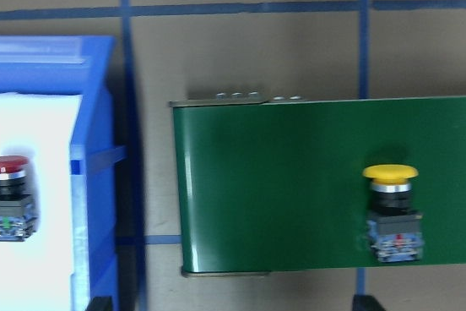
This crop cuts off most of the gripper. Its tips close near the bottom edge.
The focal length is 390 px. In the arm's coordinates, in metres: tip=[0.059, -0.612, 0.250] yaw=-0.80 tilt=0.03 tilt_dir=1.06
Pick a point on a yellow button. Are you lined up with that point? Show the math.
Yellow button: pixel (387, 174)
Going straight down, the gripper lands at: (223, 209)
Error right in the picture ≈ 0.140 m
Error up in the picture ≈ 0.030 m
Picture right, in the arm's axes = (cos(yaw), sin(yaw)) = (cos(-0.80), sin(-0.80)) = (0.697, -0.717)
Picture up, in the arm's axes = (-sin(yaw), cos(yaw)) = (0.717, 0.697)
Move = error right × picture right + error up × picture up = 0.140 × (0.697, -0.717) + 0.030 × (0.717, 0.697) = (0.119, -0.079) m
New position = tip + move = (0.059, -0.612) + (0.119, -0.079) = (0.178, -0.691) m
Distance to move = √(0.119² + (-0.079)²) = 0.143 m
Lined up (within 0.02 m)? 0.143 ≥ 0.02, so no
